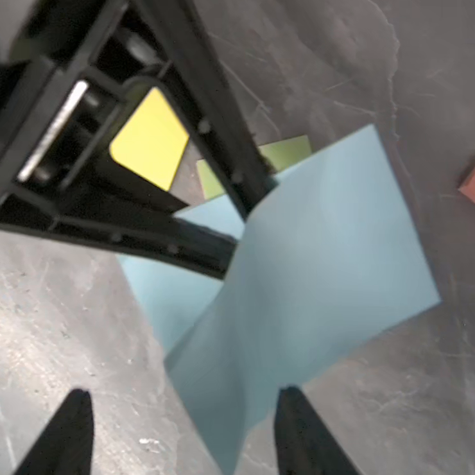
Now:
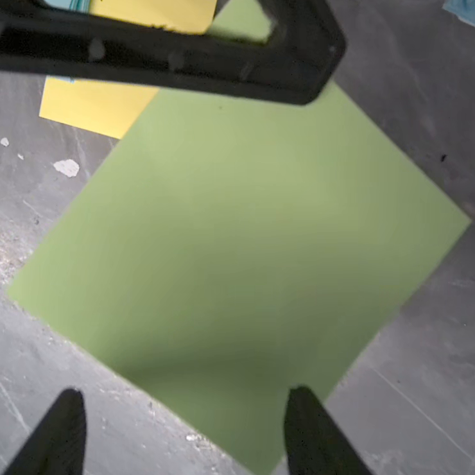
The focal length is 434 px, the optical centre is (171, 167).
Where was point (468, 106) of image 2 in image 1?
hidden
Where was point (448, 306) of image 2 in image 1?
[361, 349]
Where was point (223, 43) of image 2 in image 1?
moved
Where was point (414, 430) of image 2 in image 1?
hidden
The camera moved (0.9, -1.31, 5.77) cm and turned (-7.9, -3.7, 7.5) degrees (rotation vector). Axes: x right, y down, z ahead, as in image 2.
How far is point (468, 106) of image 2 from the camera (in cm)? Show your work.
In image 1: hidden, so can't triangulate
Estimated depth ~ 21.6 cm
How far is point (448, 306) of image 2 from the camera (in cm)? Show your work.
In image 1: (361, 349)
Lens distortion: small, but non-square pixels can throw off triangulation
Estimated depth ~ 21.6 cm
